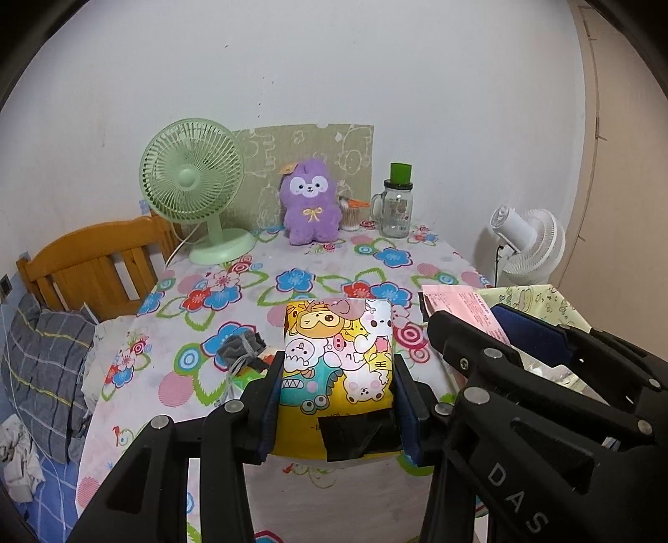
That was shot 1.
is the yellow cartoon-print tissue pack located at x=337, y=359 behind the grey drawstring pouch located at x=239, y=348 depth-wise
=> No.
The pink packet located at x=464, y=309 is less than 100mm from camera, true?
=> No.
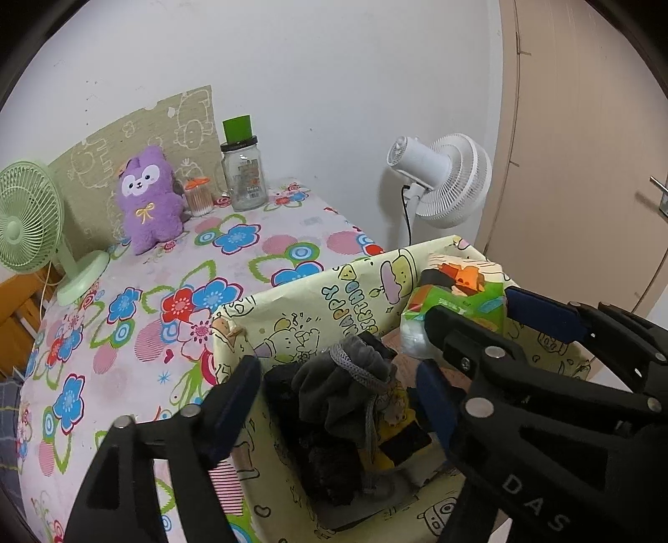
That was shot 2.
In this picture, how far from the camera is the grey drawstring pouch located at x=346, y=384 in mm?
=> 133
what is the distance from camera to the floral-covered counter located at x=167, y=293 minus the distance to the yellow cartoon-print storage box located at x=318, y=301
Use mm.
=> 143
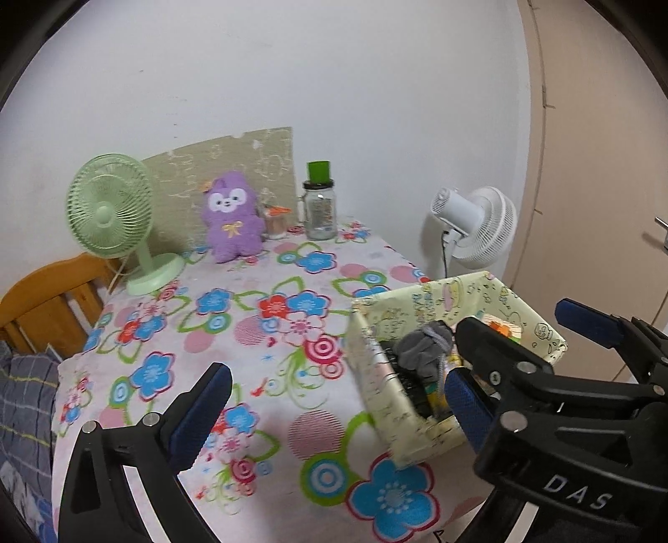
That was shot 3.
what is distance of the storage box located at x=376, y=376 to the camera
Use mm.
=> 200
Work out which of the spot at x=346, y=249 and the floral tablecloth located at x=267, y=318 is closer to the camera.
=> floral tablecloth located at x=267, y=318
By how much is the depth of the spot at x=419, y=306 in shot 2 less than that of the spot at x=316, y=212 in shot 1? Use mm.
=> 455
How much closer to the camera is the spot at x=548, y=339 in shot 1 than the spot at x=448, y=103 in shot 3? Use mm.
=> 554
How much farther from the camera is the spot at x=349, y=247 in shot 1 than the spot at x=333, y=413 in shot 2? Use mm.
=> 467
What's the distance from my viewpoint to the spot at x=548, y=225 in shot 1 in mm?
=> 611
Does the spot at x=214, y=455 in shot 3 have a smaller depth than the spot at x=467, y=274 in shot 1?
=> Yes.
